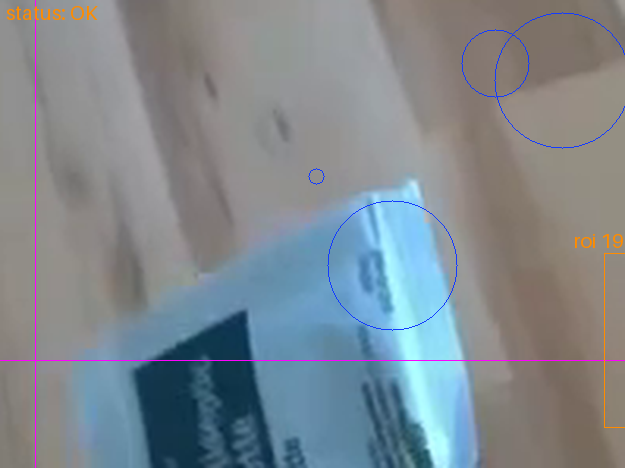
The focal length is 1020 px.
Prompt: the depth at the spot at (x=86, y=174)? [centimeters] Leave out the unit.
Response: 17.5

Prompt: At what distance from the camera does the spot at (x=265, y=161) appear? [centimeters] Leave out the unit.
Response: 17.4

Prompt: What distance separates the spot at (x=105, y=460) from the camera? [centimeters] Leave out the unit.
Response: 15.3

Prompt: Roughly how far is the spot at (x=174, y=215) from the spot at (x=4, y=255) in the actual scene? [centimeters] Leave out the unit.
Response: 2.9

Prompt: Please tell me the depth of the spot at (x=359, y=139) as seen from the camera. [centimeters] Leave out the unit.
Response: 17.5

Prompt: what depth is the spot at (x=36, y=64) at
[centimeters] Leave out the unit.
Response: 18.5

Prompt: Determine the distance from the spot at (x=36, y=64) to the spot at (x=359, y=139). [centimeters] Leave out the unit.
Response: 5.9

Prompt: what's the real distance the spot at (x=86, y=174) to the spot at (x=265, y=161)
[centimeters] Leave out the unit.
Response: 3.0

